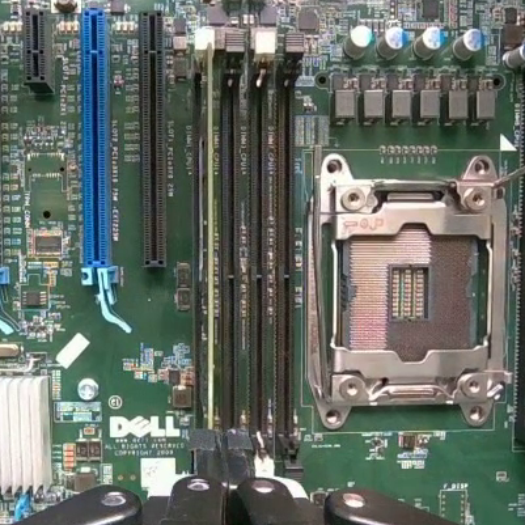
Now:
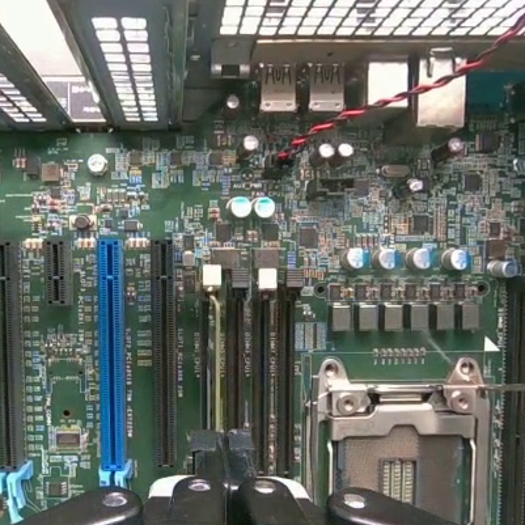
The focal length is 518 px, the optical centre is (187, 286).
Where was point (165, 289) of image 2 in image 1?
[154, 67]
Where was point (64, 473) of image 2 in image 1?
[44, 281]
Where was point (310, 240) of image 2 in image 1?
[311, 24]
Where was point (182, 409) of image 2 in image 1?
[172, 210]
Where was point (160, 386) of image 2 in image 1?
[148, 184]
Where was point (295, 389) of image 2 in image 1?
[295, 189]
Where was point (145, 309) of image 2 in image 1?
[133, 99]
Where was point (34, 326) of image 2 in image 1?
[13, 118]
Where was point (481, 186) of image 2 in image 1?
out of view
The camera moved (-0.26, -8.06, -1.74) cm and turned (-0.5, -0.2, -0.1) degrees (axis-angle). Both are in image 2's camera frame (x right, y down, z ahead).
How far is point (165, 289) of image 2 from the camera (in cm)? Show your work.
In image 1: (154, 67)
Lens distortion: small
Without the rotation = (154, 67) rotated by (0.5, 0.2, 0.1) degrees = (156, 62)
Shift in y = 62 - 289 = -227 px
Pixels from centre = 62 - 286 = -224 px
Depth = (focal length · move down - pixels from centre · move ahead) / shift = (518 · (-8.06) - (-224) · (-1.74)) / (-227) = (-4175.08 - 389.76) / (-227) = -4564.84 / (-227) = 20.1 cm
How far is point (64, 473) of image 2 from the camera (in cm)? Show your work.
In image 1: (44, 281)
Lens distortion: small
Without the rotation = (44, 281) rotated by (0.5, 0.2, 0.1) degrees = (46, 276)
Shift in y = 276 - 473 = -197 px
Pixels from centre = 276 - 286 = -10 px
Depth = (focal length · move down - pixels from centre · move ahead) / shift = (518 · (-8.06) - (-10) · (-1.74)) / (-197) = (-4175.08 - 17.4) / (-197) = -4192.48 / (-197) = 21.3 cm
